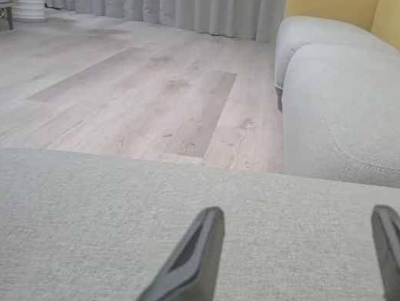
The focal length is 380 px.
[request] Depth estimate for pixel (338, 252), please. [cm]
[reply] About 26.2 centimeters
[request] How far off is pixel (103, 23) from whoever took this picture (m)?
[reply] About 3.422 meters
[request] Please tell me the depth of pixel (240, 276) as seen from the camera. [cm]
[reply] About 24.1 centimeters
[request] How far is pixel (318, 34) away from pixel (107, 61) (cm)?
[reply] About 118.2 centimeters
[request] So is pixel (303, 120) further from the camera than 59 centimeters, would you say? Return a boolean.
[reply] True
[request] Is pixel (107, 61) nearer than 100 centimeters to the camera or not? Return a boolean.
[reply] False
